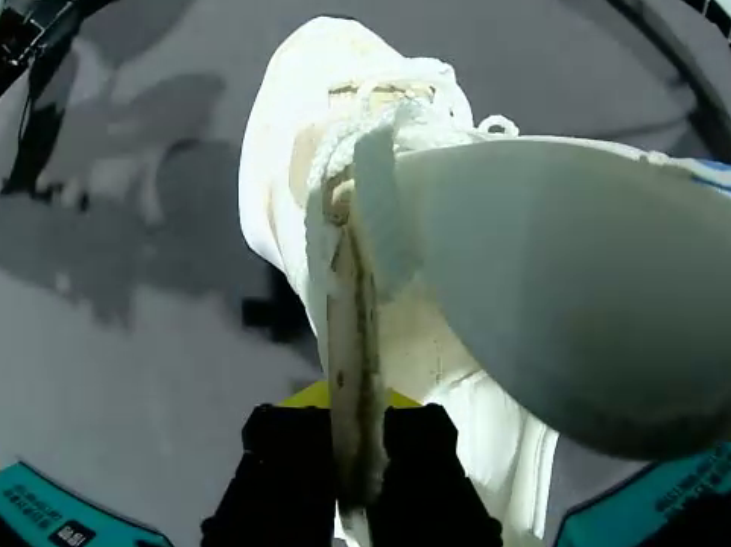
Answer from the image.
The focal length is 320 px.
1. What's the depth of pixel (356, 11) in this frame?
around 18.1cm
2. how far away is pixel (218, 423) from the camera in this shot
around 19.4cm
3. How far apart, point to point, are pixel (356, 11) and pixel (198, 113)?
around 14.0cm
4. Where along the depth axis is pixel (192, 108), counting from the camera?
around 18.6cm
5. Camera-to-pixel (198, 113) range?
around 18.6cm
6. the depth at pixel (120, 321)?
around 19.3cm
